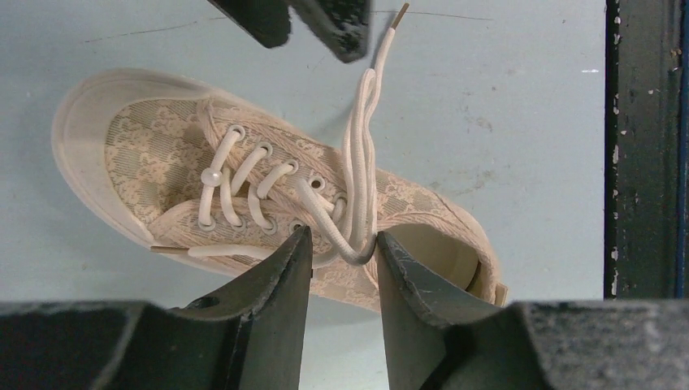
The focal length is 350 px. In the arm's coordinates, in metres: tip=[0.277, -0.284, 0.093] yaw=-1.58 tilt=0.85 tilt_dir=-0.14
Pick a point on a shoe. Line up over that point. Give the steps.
Shoe: at (161, 138)
Going straight down, the gripper lands at: (341, 237)
Error right in the image ≈ -0.085 m
Error up in the image ≈ 0.045 m
Image right, in the arm's axes = (cos(yaw), sin(yaw)) = (cos(-1.58), sin(-1.58)) = (-0.009, -1.000)
Image up, in the arm's axes = (-sin(yaw), cos(yaw)) = (1.000, -0.009)
Move = error right × image right + error up × image up = -0.085 × (-0.009, -1.000) + 0.045 × (1.000, -0.009) = (0.046, 0.085) m
Goal = tip + move = (0.277, -0.284) + (0.046, 0.085) = (0.323, -0.199) m
Length of the move = √(0.046² + 0.085²) = 0.097 m
Lined up before moving (within 0.02 m)? 0.097 ≥ 0.02, so no
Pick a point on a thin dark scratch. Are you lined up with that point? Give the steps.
Thin dark scratch: at (457, 16)
Going straight down, the gripper lands at: (341, 237)
Error right in the image ≈ 0.094 m
Error up in the image ≈ 0.138 m
Image right, in the arm's axes = (cos(yaw), sin(yaw)) = (cos(-1.58), sin(-1.58)) = (-0.009, -1.000)
Image up, in the arm's axes = (-sin(yaw), cos(yaw)) = (1.000, -0.009)
Move = error right × image right + error up × image up = 0.094 × (-0.009, -1.000) + 0.138 × (1.000, -0.009) = (0.137, -0.095) m
Goal = tip + move = (0.277, -0.284) + (0.137, -0.095) = (0.414, -0.379) m
Length of the move = √(0.137² + (-0.095)²) = 0.167 m
Lined up (within 0.02 m)? 0.167 ≥ 0.02, so no
